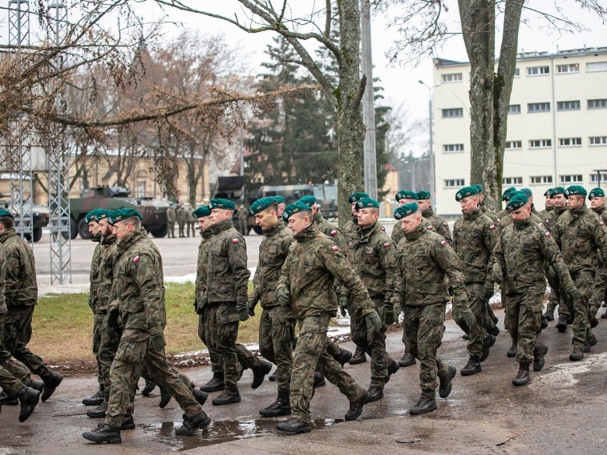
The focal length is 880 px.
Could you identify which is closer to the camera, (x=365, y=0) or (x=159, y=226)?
(x=365, y=0)

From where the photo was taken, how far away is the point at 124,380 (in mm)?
7580

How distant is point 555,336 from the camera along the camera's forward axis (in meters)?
12.4

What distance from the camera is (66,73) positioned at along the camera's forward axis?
14.4 metres

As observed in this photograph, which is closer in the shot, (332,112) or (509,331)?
(509,331)

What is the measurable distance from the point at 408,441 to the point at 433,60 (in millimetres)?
14485

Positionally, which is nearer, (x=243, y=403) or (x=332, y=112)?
(x=243, y=403)

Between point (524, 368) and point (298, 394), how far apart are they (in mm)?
2976

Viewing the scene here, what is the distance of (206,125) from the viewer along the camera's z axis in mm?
16510

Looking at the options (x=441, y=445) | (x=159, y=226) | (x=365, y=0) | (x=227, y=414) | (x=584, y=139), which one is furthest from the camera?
(x=584, y=139)

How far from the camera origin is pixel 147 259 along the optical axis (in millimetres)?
7745

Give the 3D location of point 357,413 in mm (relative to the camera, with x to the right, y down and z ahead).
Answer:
(500, 1734, 8174)

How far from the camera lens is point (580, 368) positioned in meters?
9.90

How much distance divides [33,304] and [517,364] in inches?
222

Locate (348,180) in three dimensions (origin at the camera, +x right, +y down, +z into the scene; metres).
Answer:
(0.75, -0.78, 14.66)

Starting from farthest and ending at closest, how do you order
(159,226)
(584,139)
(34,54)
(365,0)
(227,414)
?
1. (584,139)
2. (159,226)
3. (365,0)
4. (34,54)
5. (227,414)

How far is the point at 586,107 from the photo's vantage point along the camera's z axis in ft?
207

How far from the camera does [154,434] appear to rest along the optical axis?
793 centimetres

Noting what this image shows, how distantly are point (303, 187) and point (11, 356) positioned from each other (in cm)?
3715

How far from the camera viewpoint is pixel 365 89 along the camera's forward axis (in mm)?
15924

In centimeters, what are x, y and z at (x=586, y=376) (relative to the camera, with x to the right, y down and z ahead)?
(309, 162, 955)

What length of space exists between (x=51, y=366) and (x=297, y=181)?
51.5m

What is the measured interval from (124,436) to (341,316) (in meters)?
7.59
